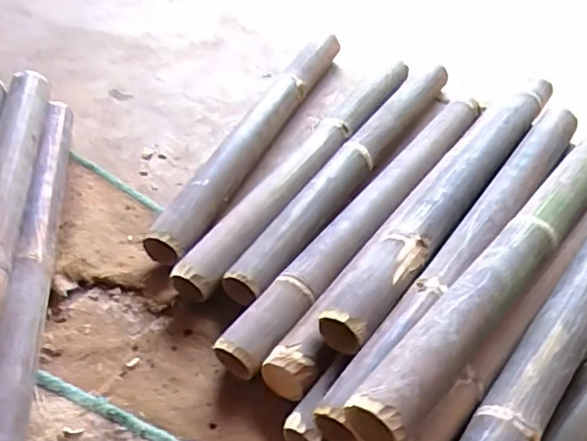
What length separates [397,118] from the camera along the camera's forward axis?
97.7 cm

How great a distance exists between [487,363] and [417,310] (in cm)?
8.9

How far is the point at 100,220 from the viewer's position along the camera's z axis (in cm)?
86.2

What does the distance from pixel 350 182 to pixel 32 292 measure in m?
0.458

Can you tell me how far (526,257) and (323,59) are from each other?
0.666 metres

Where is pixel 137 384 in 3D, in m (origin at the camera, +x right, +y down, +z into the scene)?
(-0.182, 0.192, 0.671)

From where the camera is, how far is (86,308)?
29.39 inches

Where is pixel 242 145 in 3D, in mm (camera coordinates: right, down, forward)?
(-79, -118, 891)

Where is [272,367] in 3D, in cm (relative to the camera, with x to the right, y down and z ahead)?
(-2.3, 16.3, 62.9)

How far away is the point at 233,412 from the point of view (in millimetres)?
646

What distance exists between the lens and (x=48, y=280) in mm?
741

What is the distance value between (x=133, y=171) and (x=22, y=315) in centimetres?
33.6

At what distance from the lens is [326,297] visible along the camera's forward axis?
664mm

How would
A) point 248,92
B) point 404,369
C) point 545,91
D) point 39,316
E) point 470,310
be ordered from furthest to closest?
point 248,92 → point 545,91 → point 39,316 → point 470,310 → point 404,369

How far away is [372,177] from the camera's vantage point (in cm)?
87.6

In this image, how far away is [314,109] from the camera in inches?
43.54

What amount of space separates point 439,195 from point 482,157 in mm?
120

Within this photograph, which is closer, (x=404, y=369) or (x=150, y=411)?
(x=404, y=369)

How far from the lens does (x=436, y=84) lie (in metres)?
1.065

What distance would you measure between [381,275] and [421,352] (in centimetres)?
14.4

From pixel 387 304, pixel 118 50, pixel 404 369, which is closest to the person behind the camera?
pixel 404 369

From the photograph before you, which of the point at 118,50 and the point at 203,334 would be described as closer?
the point at 203,334

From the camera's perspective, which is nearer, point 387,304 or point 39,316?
point 387,304
